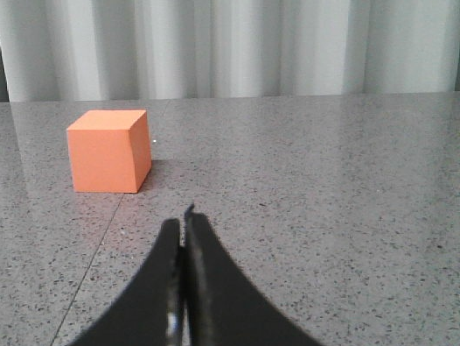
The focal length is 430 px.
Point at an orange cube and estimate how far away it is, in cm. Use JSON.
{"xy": [108, 150], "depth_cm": 38.3}
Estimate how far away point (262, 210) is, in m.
0.35
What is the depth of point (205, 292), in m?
0.08
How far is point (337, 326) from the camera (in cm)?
23.3
